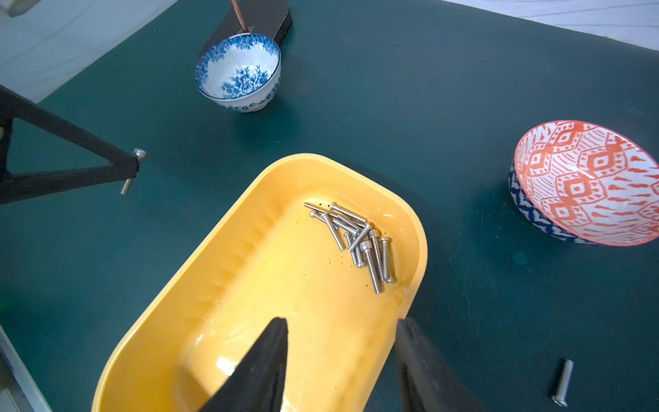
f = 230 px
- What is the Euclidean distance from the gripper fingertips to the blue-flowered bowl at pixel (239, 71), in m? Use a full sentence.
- The straight-line distance between the gripper tips and the blue-flowered bowl at pixel (239, 71) is 0.376 meters.
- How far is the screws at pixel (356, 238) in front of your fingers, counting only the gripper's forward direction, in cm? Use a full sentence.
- Projected onto the approach axis, the distance from the fingertips to the screws at pixel (356, 238) comes to 14.2 centimeters.
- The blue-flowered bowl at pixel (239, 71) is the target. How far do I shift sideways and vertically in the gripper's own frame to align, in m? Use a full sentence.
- The in-plane displacement from the gripper axis to the blue-flowered bowl at pixel (239, 71) amounts to 0.148 meters to the left and 0.097 meters up.
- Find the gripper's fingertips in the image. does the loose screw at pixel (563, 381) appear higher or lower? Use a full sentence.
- In the image, the loose screw at pixel (563, 381) appears lower than the gripper's fingertips.
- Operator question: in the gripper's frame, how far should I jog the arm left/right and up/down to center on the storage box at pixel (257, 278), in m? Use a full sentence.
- In the gripper frame, pointing the fingers straight at the storage box at pixel (257, 278) calls for a shift of 0.084 meters to the left and 0.090 meters down.
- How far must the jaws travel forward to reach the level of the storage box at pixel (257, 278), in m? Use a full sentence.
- The forward offset of the storage box at pixel (257, 278) from the gripper's fingertips along the approach axis is 0.123 meters.
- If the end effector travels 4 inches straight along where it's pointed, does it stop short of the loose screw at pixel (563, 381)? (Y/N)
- N
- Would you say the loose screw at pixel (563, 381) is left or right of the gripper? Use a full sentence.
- The loose screw at pixel (563, 381) lies to the gripper's right.
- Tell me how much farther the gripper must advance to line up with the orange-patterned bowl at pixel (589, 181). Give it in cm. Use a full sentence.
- Depth-wise, along the approach, the orange-patterned bowl at pixel (589, 181) lies in front of the fingers by 16.4 centimeters.
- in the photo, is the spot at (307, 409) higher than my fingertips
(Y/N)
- N.
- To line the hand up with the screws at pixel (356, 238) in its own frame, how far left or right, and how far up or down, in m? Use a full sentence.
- The alignment correction needed for the screws at pixel (356, 238) in the gripper's frame is 0.022 meters to the right and 0.055 meters down.
